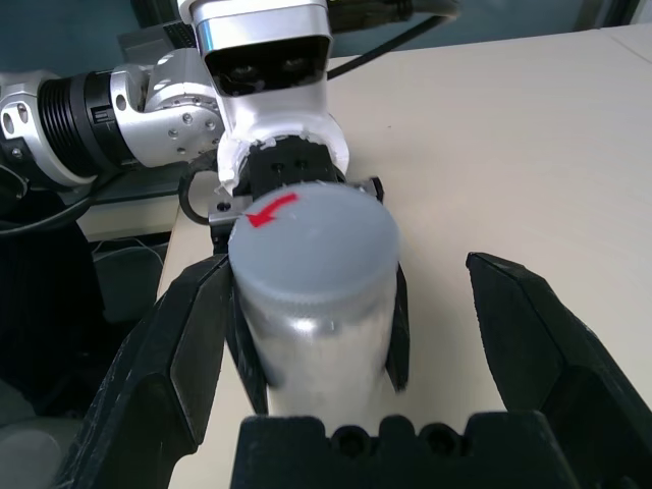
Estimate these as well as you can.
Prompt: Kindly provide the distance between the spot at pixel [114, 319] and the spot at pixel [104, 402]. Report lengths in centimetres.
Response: 101.5

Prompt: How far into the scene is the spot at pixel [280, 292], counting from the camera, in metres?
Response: 0.103

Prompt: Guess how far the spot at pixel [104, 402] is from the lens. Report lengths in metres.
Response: 0.070

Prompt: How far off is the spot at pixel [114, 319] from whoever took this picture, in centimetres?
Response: 96.3

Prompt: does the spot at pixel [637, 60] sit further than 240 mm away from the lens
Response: yes

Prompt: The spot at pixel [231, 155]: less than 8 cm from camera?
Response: no

